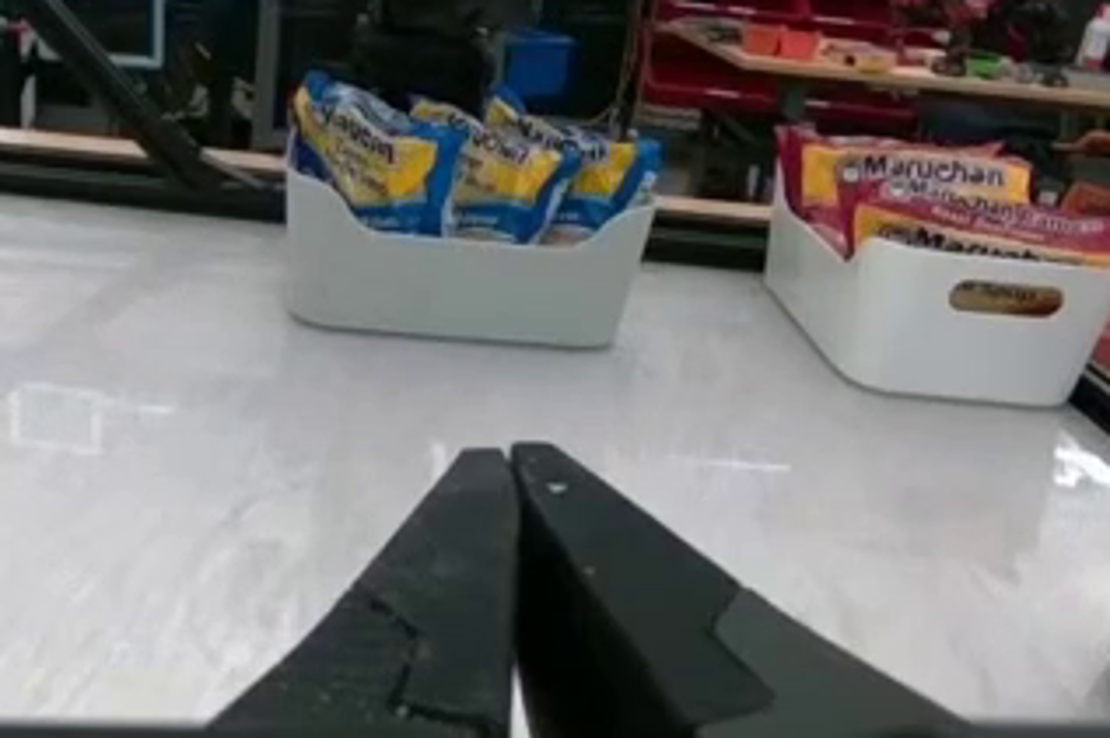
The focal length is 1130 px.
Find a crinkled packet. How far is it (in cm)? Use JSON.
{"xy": [379, 152], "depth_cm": 56.2}
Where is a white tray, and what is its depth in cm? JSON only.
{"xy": [442, 288], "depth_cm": 58.1}
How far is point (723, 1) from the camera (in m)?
4.25
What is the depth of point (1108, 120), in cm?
300.3
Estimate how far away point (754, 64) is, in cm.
292.5
